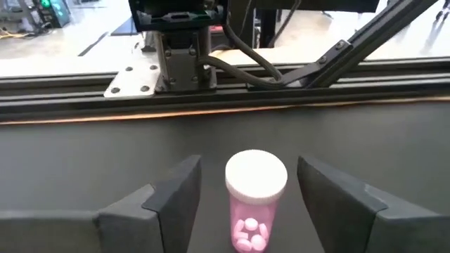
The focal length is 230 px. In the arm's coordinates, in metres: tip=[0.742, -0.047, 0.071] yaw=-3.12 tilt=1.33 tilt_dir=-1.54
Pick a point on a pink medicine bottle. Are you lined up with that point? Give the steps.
Pink medicine bottle: at (255, 199)
Where the gripper would land if it went straight down: (247, 168)
Gap right in the picture ≈ 0.002 m
Gap up in the picture ≈ -0.022 m
Picture right, in the arm's axes = (cos(yaw), sin(yaw)) = (cos(-3.12), sin(-3.12)) = (-1.000, -0.022)
Picture up, in the arm's axes = (-sin(yaw), cos(yaw)) = (0.022, -1.000)
Move = gap right · picture right + gap up · picture up = 0.002 · (-1.000, -0.022) + (-0.022) · (0.022, -1.000) = (-0.002, 0.022) m
New position = tip + move = (0.742, -0.047) + (-0.002, 0.022) = (0.740, -0.025) m
Distance to move = √((-0.002)² + 0.022²) = 0.022 m
Lined up (within 0.02 m)? 0.022 ≥ 0.02, so no
